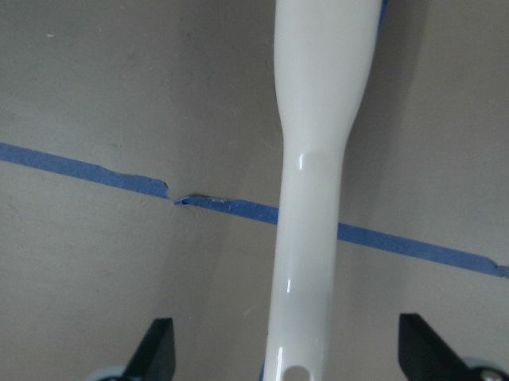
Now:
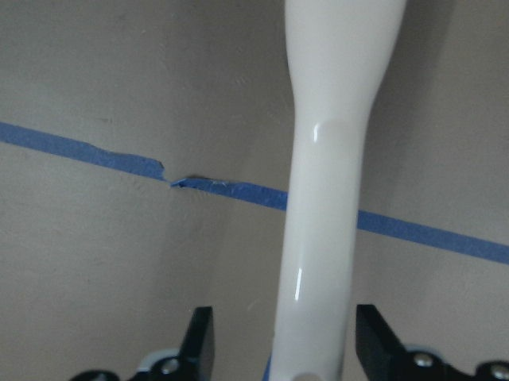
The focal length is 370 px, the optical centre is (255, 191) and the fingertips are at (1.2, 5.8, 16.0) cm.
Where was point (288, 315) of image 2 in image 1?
[279, 315]
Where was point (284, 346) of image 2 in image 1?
[276, 343]
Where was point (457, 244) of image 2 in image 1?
[432, 253]
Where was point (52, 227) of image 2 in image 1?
[65, 241]
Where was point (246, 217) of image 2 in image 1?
[242, 231]
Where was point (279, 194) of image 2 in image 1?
[272, 210]
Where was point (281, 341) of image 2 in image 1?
[273, 339]
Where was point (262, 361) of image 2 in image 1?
[258, 364]
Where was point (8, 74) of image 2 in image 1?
[28, 104]
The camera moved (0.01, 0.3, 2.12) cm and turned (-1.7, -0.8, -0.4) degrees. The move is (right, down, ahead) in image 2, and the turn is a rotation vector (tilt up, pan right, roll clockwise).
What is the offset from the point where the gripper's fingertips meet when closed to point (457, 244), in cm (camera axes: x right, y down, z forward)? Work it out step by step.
In image 1: (432, 253)
Lens distortion: small
Corrected for the turn = (432, 253) rotated by (1.7, 0.8, 0.4) degrees = (437, 243)
Shift in x = 437 - 457 = -20 px
Pixels from centre = 437 - 255 = 182 px
Depth = (focal length * move right - pixels from centre * move ahead) / shift = (370 * 0.01 - 182 * 2.12) / (-20) = (3.7 - 385.84) / (-20) = -382.14 / (-20) = 19.1 cm
Right of the camera = (x - centre x) * depth / focal length = (457 - 255) * 19.1 / 370 = 10.4 cm
Down from the camera = (y - centre y) * depth / focal length = (244 - 191) * 19.1 / 370 = 2.7 cm
From the fingertips = (right, down, depth) - fingertips = (10.4, 2.7, 19.1) - (1.2, 5.8, 16.0) = (9.2, -3.1, 3.1) cm
Would the fingertips close on that exact spot? no
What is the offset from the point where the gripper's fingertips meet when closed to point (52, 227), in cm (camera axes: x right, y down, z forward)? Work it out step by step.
In image 1: (65, 241)
Lens distortion: small
Corrected for the turn = (65, 241) rotated by (1.7, 0.8, 0.4) degrees = (72, 228)
Shift in x = 72 - 52 = 20 px
Pixels from centre = 72 - 255 = -183 px
Depth = (focal length * move right - pixels from centre * move ahead) / shift = (370 * 0.01 - (-183) * 2.12) / 20 = (3.7 - (-387.96)) / 20 = 391.66 / 20 = 19.6 cm
Right of the camera = (x - centre x) * depth / focal length = (52 - 255) * 19.6 / 370 = -10.8 cm
Down from the camera = (y - centre y) * depth / focal length = (227 - 191) * 19.6 / 370 = 1.9 cm
From the fingertips = (right, down, depth) - fingertips = (-10.8, 1.9, 19.6) - (1.2, 5.8, 16.0) = (-12.0, -3.9, 3.6) cm
Would the fingertips close on that exact spot? no
